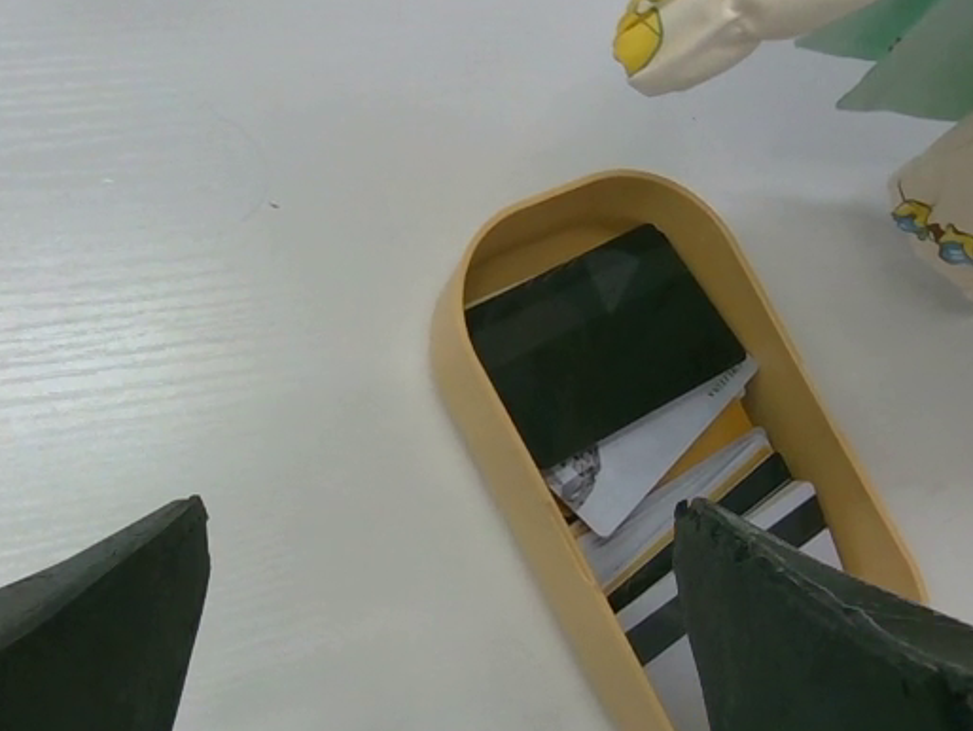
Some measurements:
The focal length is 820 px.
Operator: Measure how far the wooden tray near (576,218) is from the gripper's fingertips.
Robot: Close to 150 mm.
